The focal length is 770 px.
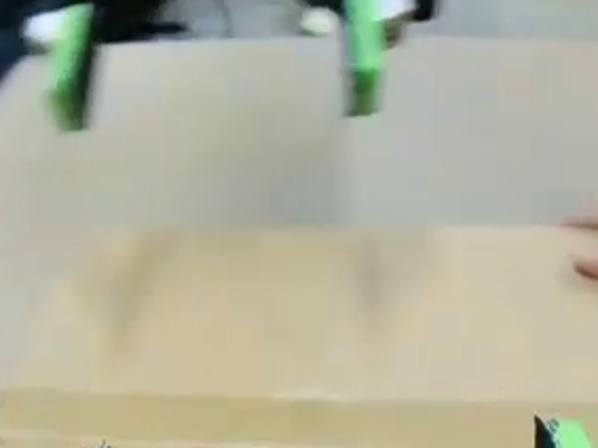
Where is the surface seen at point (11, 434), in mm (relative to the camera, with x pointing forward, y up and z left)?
(258, -75, 104)

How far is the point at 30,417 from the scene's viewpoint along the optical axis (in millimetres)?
265

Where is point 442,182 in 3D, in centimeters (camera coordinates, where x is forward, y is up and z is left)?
(55.0, 3.0, -10.4)

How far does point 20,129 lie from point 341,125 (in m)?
0.276

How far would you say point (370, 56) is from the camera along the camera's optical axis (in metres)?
0.226

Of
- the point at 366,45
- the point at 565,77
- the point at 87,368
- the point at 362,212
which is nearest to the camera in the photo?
the point at 366,45

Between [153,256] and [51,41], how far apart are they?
12.1cm

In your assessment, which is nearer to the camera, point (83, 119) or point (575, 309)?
point (83, 119)

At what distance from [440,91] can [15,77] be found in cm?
40.5

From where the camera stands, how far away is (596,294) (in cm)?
30.1

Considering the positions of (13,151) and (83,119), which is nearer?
(83,119)

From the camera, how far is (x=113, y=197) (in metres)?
0.553

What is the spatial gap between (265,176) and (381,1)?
1.077ft

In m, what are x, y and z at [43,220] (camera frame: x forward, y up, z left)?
(0.536, 0.004, 0.184)

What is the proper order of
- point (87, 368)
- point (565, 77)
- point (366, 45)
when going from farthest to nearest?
1. point (565, 77)
2. point (87, 368)
3. point (366, 45)

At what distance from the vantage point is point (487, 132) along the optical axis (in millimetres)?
602

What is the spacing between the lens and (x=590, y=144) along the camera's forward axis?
58.3cm

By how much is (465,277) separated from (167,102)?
414 mm

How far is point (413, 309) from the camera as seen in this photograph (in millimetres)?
301

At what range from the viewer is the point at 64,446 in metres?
0.254

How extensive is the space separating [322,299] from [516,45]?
0.508 m

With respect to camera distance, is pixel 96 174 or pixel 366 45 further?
pixel 96 174

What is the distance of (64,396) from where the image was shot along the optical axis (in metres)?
0.272
